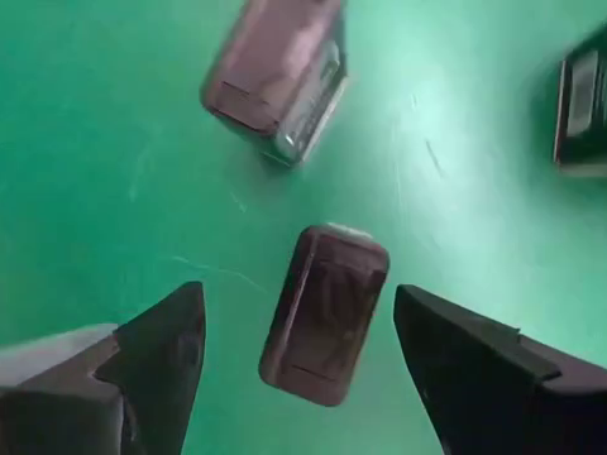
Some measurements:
(1) From the tips of the fingers, how far is it to the black cube-like box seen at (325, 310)? Give it in cm. Leave out the unit.
Solution: 2.7
